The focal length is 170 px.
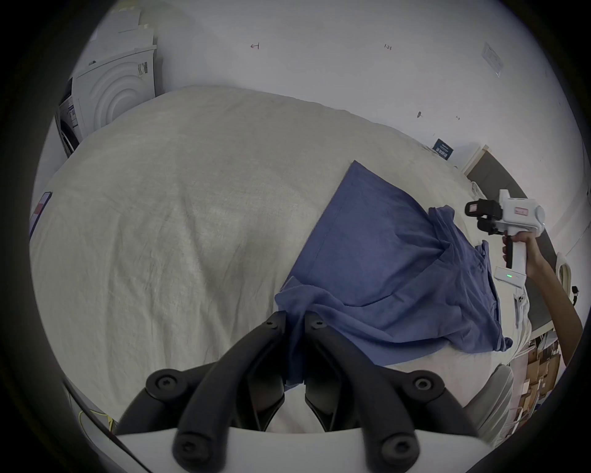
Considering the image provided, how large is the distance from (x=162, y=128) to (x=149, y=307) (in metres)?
0.435

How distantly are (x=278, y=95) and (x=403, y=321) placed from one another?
0.973 metres

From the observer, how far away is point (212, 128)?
1.083 feet

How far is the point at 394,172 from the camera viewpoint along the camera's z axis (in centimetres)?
40.5

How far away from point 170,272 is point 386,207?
0.355 metres

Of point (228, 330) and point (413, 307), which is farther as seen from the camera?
point (413, 307)

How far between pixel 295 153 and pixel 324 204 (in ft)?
0.474

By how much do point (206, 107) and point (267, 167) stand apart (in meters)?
0.400

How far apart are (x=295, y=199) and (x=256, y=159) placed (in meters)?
0.116

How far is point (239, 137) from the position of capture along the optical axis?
0.325 m

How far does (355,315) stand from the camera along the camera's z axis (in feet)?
0.592

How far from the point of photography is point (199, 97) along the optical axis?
481 mm

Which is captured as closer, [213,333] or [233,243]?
[213,333]

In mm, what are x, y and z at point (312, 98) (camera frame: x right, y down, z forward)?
(91, -753, 750)

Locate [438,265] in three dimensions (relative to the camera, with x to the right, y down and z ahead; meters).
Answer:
(0.250, 0.051, 0.238)

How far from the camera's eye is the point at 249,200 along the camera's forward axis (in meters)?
0.238

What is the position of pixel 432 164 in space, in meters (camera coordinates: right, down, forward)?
(0.648, -0.346, 0.616)

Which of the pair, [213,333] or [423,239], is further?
[423,239]

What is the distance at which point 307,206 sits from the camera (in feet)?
0.845

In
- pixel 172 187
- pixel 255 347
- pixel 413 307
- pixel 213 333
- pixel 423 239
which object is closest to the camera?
pixel 255 347

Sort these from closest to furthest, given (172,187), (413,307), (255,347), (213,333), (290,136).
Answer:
(255,347) → (213,333) → (413,307) → (172,187) → (290,136)

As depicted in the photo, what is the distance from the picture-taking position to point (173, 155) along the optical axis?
0.255 meters

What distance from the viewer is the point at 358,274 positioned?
8.42 inches
